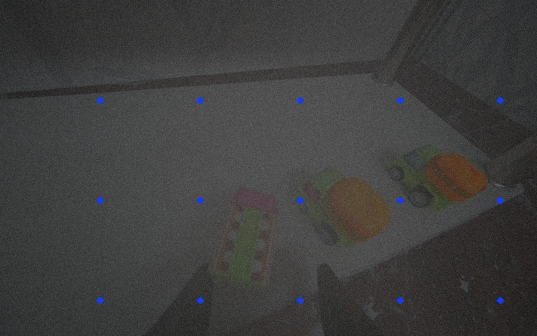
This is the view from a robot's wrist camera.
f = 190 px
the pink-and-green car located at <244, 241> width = 0.9 in.
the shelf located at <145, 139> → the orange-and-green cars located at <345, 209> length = 6.0 in.
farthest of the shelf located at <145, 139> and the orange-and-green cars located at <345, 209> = The shelf.
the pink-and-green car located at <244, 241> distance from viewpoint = 3.2 in.
